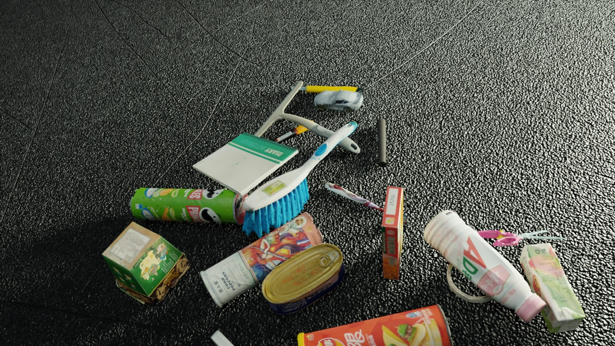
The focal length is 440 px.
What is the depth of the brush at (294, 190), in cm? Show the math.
Edges: (244, 209), (357, 126)
Actual size across the view ≈ 27.6 cm
Apparent size = sqrt((357 - 244)^2 + (209 - 126)^2) = 140 px
Distance from the camera = focal length * actual size / apparent size = 440 * 27.6 / 140 = 86.7 cm
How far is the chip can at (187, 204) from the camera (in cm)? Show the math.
Edges: (130, 203), (244, 208)
Actual size across the view ≈ 23.3 cm
Apparent size = sqrt((244 - 130)^2 + (208 - 203)^2) = 114 px
Distance from the camera = focal length * actual size / apparent size = 440 * 23.3 / 114 = 89.9 cm
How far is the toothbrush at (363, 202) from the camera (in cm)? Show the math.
Edges: (325, 183), (407, 219)
Actual size across the view ≈ 17.4 cm
Apparent size = sqrt((407 - 325)^2 + (219 - 183)^2) = 90 px
Distance from the camera = focal length * actual size / apparent size = 440 * 17.4 / 90 = 85.1 cm
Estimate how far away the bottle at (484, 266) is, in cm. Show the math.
Edges: (433, 217), (534, 316)
Actual size across the view ≈ 22.0 cm
Apparent size = sqrt((534 - 433)^2 + (316 - 217)^2) = 141 px
Distance from the camera = focal length * actual size / apparent size = 440 * 22.0 / 141 = 68.7 cm
